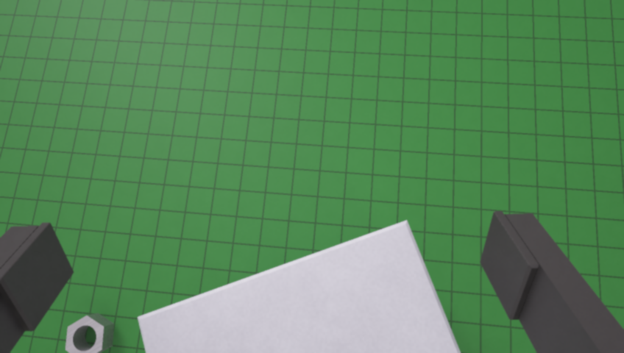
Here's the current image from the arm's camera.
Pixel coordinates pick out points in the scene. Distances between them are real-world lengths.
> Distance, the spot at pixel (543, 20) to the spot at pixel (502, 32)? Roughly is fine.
2 centimeters.
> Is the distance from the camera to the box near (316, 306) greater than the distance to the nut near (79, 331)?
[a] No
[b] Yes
[a]
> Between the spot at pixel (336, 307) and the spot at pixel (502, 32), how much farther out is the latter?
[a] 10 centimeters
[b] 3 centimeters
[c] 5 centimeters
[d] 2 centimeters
[a]
